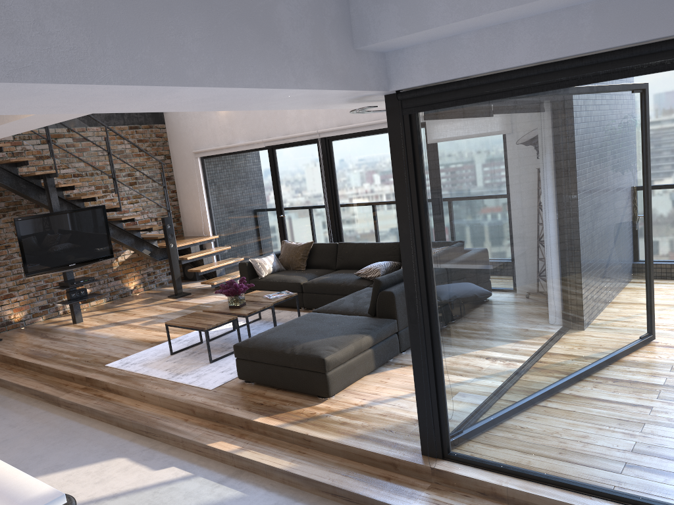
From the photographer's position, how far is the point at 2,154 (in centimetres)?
782

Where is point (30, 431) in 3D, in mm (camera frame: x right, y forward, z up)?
(-2600, 4952, -1446)

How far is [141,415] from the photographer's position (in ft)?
15.6

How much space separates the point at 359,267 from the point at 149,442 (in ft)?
11.5

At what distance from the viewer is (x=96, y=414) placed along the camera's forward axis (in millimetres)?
5015

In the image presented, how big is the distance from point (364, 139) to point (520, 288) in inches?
198

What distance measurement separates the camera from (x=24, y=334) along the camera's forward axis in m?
7.60

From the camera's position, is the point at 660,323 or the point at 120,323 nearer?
the point at 660,323

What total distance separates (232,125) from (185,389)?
16.6 ft

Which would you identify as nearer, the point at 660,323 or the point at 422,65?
the point at 660,323

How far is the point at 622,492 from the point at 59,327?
706 centimetres

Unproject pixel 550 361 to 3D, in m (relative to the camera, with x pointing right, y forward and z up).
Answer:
(1.04, 2.85, -0.49)

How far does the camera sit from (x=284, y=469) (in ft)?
11.9

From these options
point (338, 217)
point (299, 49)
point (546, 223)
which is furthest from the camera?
point (338, 217)

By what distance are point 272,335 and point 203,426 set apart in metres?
0.91

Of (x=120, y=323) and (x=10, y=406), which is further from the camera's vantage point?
(x=120, y=323)

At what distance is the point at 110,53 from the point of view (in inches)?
67.8

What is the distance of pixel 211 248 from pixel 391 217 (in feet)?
11.8

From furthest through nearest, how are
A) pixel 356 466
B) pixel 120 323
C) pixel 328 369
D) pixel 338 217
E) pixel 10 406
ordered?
pixel 338 217, pixel 120 323, pixel 10 406, pixel 328 369, pixel 356 466

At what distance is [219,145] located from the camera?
9126mm

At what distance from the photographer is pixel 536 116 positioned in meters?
2.64

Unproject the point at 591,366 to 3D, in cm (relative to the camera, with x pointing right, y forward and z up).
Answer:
(119, 273, -49)

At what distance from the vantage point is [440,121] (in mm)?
2936
